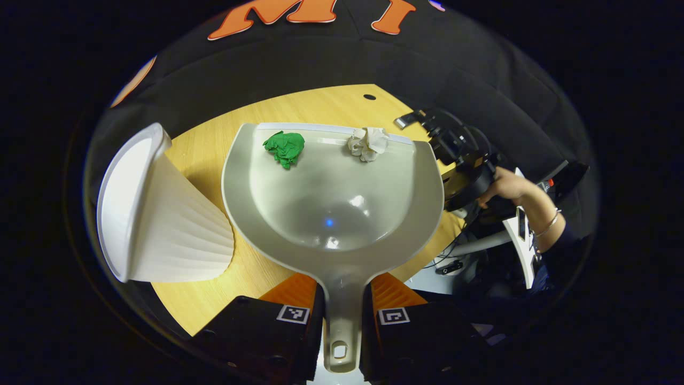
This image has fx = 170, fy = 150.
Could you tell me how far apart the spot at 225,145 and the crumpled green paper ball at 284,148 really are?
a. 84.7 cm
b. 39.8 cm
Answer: b
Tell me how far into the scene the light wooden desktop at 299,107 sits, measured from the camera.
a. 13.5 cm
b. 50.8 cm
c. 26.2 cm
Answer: b
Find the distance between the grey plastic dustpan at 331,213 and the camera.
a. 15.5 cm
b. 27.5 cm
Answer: a
